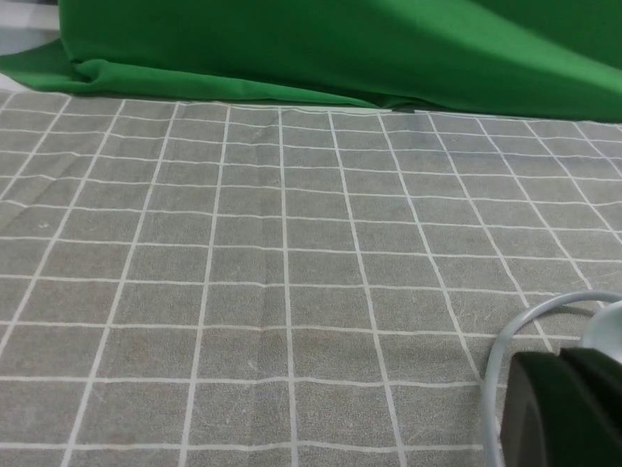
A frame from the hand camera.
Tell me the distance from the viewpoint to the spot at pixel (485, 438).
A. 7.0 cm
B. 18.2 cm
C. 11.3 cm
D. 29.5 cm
D
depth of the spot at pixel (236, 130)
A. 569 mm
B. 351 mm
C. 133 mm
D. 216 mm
A
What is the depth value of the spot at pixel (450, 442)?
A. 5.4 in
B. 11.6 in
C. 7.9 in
B
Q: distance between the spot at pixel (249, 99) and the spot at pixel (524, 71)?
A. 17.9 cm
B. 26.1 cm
B
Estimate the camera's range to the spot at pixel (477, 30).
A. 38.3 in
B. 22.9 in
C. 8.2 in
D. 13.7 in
B
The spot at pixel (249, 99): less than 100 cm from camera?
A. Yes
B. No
A
